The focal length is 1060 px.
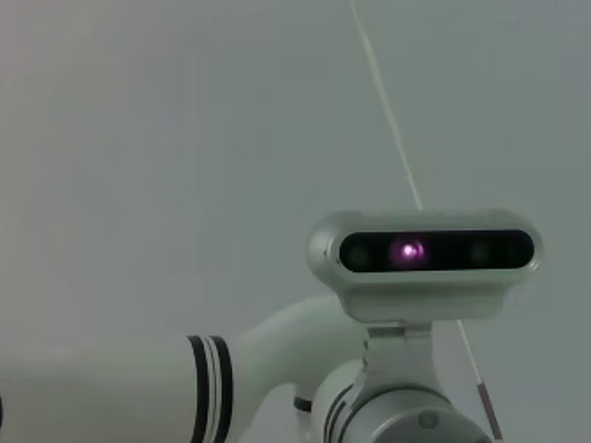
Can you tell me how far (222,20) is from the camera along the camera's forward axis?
30.61 inches

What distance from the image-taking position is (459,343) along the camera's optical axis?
76.7 centimetres

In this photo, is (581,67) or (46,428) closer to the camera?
(46,428)

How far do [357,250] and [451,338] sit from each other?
37.9 centimetres

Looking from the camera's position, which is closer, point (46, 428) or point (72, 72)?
point (46, 428)

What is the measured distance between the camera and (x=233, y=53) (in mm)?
777

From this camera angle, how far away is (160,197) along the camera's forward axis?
78.3 cm

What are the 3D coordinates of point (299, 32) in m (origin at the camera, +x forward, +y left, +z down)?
(0.773, -0.004, -0.136)

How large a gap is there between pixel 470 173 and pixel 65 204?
0.292 m

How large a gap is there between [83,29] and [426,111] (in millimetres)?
251

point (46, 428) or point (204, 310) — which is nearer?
point (46, 428)

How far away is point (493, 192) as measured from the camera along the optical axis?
0.763 m

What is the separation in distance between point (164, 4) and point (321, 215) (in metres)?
0.187

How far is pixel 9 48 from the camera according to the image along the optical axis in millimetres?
788

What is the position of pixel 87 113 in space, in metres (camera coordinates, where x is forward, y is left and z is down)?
(0.788, 0.148, -0.077)

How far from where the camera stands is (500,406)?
76.4 cm

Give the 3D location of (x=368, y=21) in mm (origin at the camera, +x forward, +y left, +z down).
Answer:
(770, -53, -144)

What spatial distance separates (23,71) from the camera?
2.590 ft

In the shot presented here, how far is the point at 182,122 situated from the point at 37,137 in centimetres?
10.2

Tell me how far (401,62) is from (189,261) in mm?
211

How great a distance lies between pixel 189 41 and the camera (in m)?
0.780
